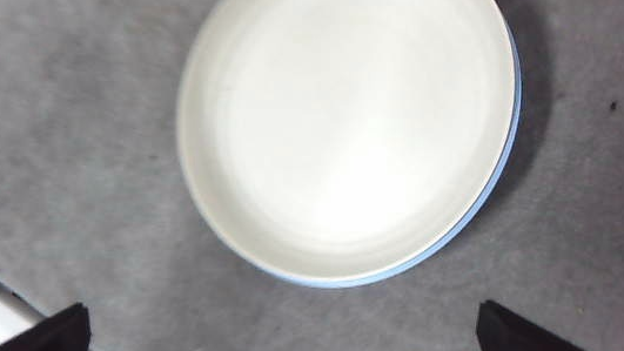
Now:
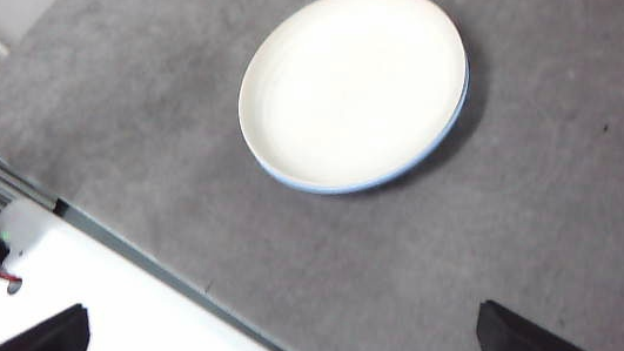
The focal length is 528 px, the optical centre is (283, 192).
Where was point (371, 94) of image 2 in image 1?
[287, 92]
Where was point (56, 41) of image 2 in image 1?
out of view
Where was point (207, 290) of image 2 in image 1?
out of view
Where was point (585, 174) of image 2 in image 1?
[589, 191]
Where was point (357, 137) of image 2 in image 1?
[279, 161]
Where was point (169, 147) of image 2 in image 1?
[71, 188]
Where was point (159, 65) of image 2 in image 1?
[39, 71]
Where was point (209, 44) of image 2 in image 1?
[88, 32]
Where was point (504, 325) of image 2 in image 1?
on the gripper
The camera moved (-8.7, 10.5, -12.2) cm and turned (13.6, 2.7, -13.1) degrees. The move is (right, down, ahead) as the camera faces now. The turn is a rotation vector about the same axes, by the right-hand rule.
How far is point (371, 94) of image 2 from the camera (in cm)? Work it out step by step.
In image 1: (287, 92)
Lens distortion: small
Corrected for the turn = (287, 92) rotated by (-13.6, -2.7, 13.1) degrees = (270, 218)
Shift in y = 218 - 94 = 124 px
Pixels from centre = 218 - 192 = 26 px
Depth = (focal length * move down - pixels from centre * move ahead) / shift = (528 * 10.5 - 26 * (-12.2)) / 124 = (5544 - (-317.2)) / 124 = 5861.2 / 124 = 47.3 cm
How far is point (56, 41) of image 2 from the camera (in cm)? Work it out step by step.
In image 1: out of view, so can't triangulate
Estimated depth: about 74.7 cm
